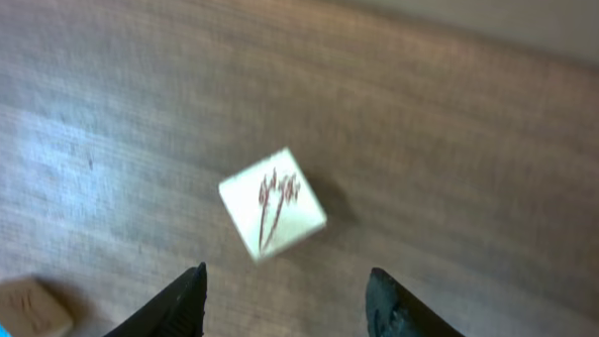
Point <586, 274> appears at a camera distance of 16 centimeters.
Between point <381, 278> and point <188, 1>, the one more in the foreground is point <381, 278>.
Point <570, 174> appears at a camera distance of 16 centimeters.
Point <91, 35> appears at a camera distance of 16 centimeters.
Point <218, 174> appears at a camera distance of 15 centimeters.
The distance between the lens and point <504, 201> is 16 centimeters.
